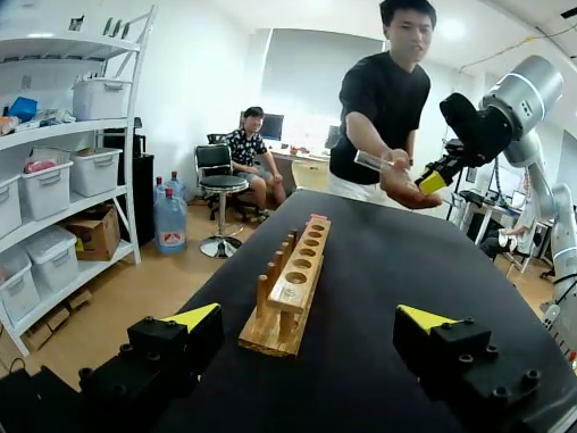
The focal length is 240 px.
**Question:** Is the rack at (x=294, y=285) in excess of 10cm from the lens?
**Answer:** yep

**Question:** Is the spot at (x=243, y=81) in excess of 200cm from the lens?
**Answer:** yep

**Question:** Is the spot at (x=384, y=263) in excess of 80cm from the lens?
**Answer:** nope

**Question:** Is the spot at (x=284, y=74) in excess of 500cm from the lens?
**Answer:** nope

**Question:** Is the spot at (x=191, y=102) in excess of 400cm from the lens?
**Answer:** nope

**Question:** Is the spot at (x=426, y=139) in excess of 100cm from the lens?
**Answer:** yep

